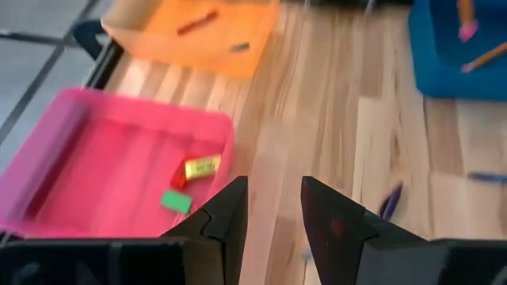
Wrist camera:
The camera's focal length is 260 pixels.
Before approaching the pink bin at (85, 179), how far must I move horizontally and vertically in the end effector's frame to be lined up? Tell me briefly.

Go 0.257 metres to the left and 0.117 metres down.

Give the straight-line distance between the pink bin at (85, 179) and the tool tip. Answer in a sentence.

The pink bin at (85, 179) lies roughly 0.365 metres from the fingertips.

